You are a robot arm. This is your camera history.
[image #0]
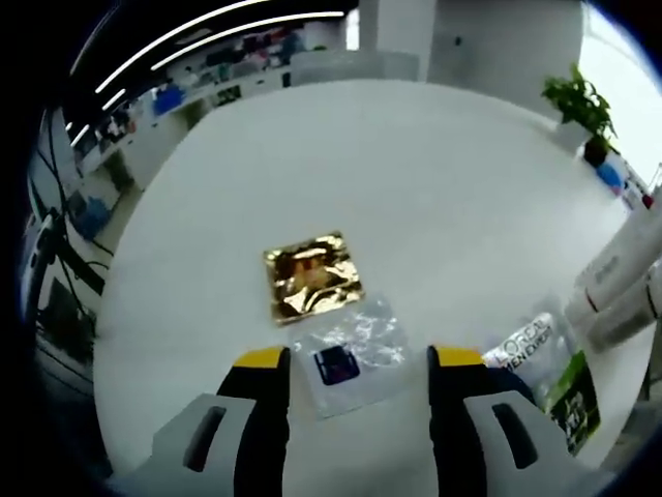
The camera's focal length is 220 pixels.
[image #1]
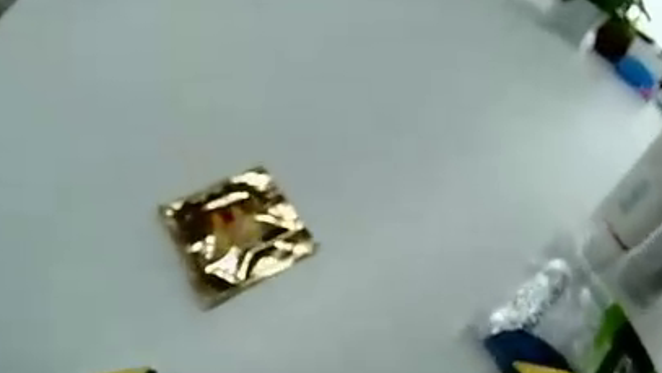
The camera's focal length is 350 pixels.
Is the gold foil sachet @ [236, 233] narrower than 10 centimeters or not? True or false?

True.

